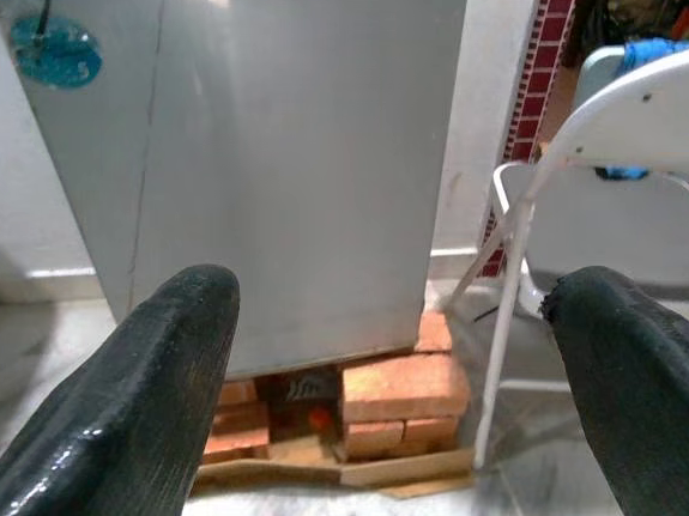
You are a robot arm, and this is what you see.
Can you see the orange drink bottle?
No.

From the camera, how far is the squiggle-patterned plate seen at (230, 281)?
Not in the image.

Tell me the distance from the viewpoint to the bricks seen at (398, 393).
~78.7 cm.

